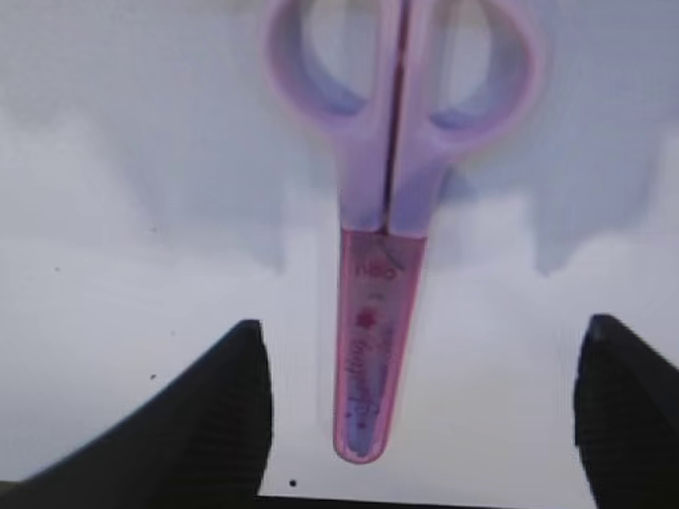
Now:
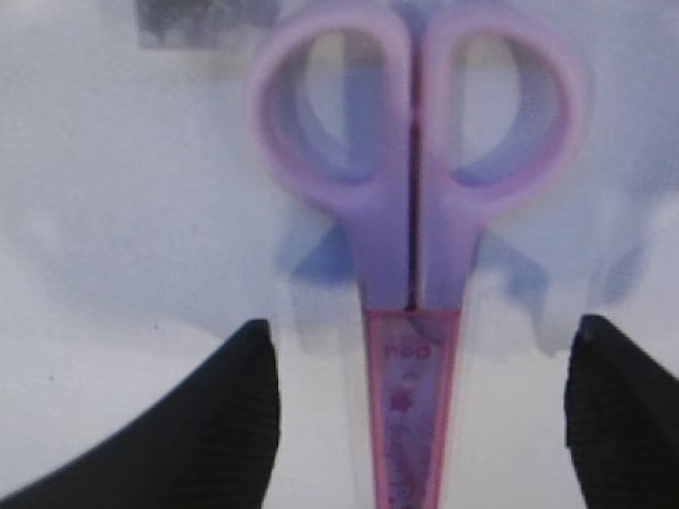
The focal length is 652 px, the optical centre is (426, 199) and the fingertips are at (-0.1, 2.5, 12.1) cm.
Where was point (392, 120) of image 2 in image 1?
[380, 61]
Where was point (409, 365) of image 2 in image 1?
[376, 285]
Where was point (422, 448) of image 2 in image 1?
[381, 366]
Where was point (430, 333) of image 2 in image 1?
[396, 258]
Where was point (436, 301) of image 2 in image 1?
[403, 228]
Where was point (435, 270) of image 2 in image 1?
[405, 200]
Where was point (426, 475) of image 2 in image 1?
[382, 393]
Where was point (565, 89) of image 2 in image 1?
[528, 51]
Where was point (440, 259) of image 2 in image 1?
[410, 189]
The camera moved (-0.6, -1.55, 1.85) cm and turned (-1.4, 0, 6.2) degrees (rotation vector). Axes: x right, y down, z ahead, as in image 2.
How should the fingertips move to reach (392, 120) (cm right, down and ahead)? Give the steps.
In image 1: (380, 61)
Lens distortion: small
Corrected for the turn = (380, 61) rotated by (1.4, 0, -6.2) degrees = (364, 50)
Disparity in y = 50 - 120 = -70 px
Pixels from centre = 50 - 199 = -149 px
Depth = (focal length × move down - pixels from centre × move ahead) / disparity = (652 × (-1.55) - (-149) × 1.85) / (-70) = (-1010.6 - (-275.65)) / (-70) = -734.95 / (-70) = 10.5 cm
Right of the camera = (x - centre x) × depth / focal length = (392 - 426) × 10.5 / 652 = -0.5 cm
Down from the camera = (y - centre y) × depth / focal length = (120 - 199) × 10.5 / 652 = -1.3 cm
From the fingertips = (right, down, depth) - fingertips = (-0.5, -1.3, 10.5) - (-0.1, 2.5, 12.1) = (-0.4, -3.8, -1.6) cm
Between the fingers? no
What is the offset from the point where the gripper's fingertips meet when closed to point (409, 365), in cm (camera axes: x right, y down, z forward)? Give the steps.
In image 1: (376, 285)
Lens distortion: small
Corrected for the turn = (376, 285) rotated by (1.4, 0, -6.2) degrees = (385, 274)
Disparity in y = 274 - 365 = -91 px
Pixels from centre = 274 - 199 = 75 px
Depth = (focal length × move down - pixels from centre × move ahead) / disparity = (652 × (-1.55) - 75 × 1.85) / (-91) = (-1010.6 - 138.75) / (-91) = -1149.35 / (-91) = 12.6 cm
Right of the camera = (x - centre x) × depth / focal length = (409 - 426) × 12.6 / 652 = -0.3 cm
Down from the camera = (y - centre y) × depth / focal length = (365 - 199) × 12.6 / 652 = 3.2 cm
From the fingertips = (right, down, depth) - fingertips = (-0.3, 3.2, 12.6) - (-0.1, 2.5, 12.1) = (-0.2, 0.7, 0.5) cm
Between the fingers? yes
